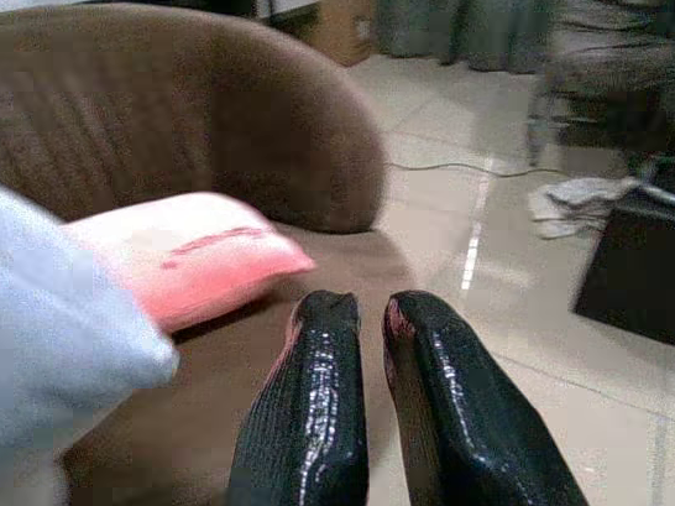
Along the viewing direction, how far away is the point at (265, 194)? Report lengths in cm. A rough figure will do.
Depth: 91cm.
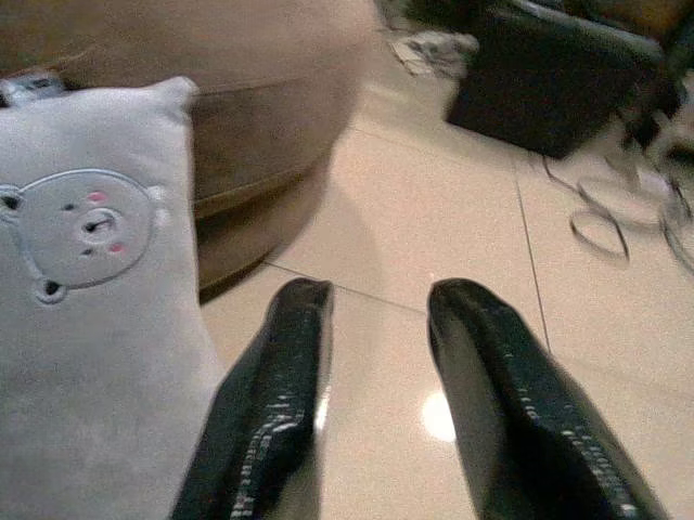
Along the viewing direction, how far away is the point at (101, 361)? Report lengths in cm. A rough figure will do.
Depth: 30cm.
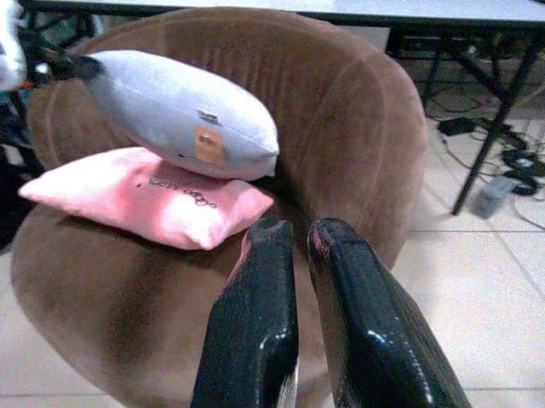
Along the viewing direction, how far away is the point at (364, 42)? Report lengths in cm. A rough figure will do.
Depth: 70cm.
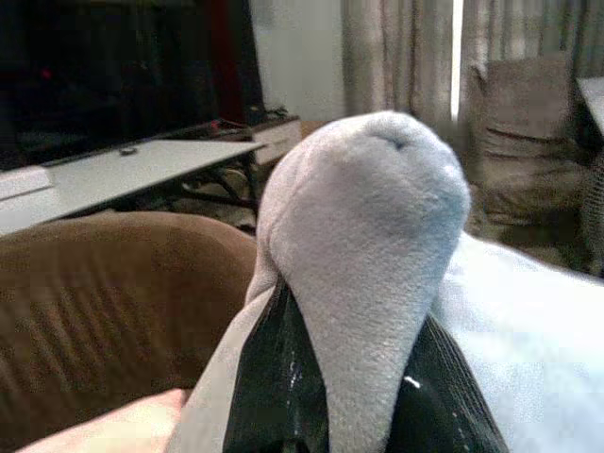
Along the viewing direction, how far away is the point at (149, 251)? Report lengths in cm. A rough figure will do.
Depth: 77cm.
